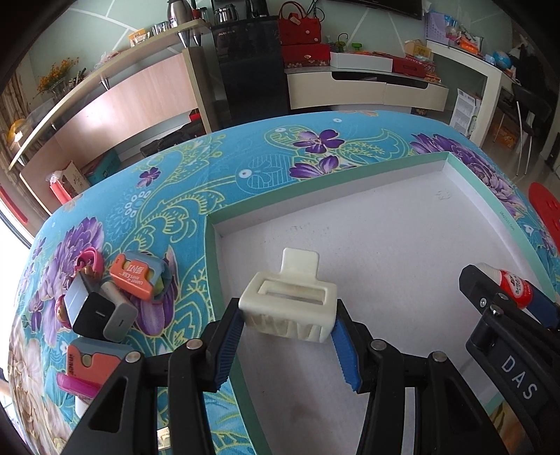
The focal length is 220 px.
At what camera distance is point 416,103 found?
3.523ft

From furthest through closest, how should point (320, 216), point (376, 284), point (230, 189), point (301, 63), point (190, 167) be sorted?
1. point (301, 63)
2. point (190, 167)
3. point (230, 189)
4. point (320, 216)
5. point (376, 284)

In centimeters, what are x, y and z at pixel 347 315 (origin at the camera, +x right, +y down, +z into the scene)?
(3.1, 3.4, 10.1)

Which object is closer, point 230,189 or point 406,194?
point 406,194

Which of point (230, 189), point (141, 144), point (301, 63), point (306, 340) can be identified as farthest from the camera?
point (141, 144)

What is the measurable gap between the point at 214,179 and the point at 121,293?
16.2cm

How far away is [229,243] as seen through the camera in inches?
7.23

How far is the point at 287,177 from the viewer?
225mm

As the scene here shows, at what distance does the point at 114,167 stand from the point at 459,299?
74.35 inches

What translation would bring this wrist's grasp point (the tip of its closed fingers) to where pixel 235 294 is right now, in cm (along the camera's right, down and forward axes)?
(-3.7, 0.1, 2.6)

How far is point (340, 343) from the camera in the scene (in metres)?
0.091

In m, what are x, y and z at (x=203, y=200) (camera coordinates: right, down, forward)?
(-0.088, -0.051, 0.221)

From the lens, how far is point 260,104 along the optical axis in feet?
3.210

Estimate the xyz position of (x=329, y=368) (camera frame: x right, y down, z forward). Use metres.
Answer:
(0.029, 0.078, 0.121)

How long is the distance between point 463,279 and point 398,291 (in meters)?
0.052

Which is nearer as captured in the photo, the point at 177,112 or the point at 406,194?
the point at 406,194

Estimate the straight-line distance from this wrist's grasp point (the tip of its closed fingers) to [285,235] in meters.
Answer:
0.068

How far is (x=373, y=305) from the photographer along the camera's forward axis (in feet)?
0.459

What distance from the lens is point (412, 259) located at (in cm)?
15.5

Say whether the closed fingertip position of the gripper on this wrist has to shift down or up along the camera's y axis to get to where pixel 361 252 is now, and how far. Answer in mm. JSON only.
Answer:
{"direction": "up", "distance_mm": 31}

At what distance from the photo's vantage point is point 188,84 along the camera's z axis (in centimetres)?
88.2

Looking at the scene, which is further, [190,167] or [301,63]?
[301,63]

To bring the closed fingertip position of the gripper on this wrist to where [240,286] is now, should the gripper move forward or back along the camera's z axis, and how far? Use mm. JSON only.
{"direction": "forward", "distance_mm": 30}

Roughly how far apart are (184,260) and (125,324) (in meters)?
0.085

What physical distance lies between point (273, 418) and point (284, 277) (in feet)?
0.307

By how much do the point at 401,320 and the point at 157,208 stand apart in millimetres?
271

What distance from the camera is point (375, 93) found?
1012 mm
